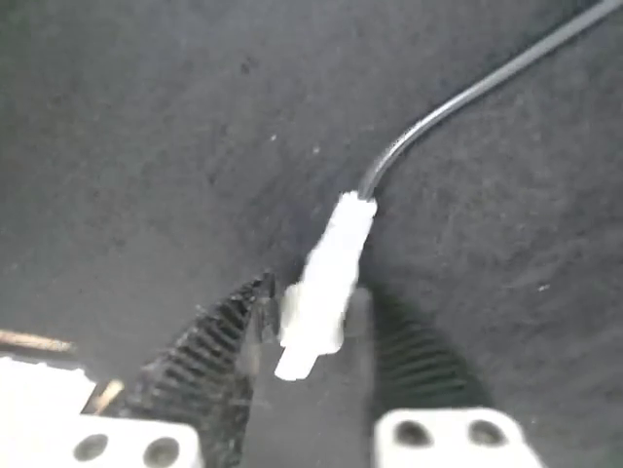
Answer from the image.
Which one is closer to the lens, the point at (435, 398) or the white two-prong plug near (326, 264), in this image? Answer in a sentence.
Of the point at (435, 398) and the white two-prong plug near (326, 264), the one in front from the camera's view is the point at (435, 398).

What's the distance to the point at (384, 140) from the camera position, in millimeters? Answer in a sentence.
Relative to the camera, the point at (384, 140) sits at a depth of 102 mm.

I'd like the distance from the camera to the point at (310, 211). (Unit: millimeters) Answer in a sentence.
Relative to the camera, the point at (310, 211) sits at a depth of 114 mm.

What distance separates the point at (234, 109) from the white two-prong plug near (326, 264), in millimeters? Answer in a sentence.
The distance of the point at (234, 109) from the white two-prong plug near (326, 264) is about 44 mm.

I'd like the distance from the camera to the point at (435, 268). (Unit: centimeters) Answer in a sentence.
In camera coordinates, the point at (435, 268) has a depth of 11.9 cm.

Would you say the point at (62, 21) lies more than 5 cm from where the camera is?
Yes.

